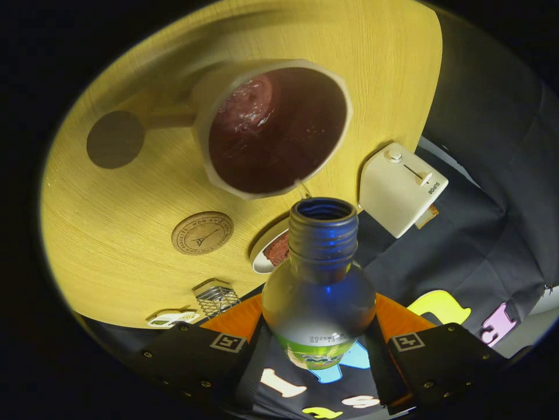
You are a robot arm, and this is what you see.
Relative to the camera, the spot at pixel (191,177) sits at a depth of 7.1 inches.
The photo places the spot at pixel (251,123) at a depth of 5.6 inches.
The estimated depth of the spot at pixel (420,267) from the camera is 18.7 inches.
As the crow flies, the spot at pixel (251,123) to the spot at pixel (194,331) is 6.6 inches.
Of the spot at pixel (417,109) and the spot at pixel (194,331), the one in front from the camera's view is the spot at pixel (194,331).
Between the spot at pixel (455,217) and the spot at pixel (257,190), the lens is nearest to the spot at pixel (257,190).
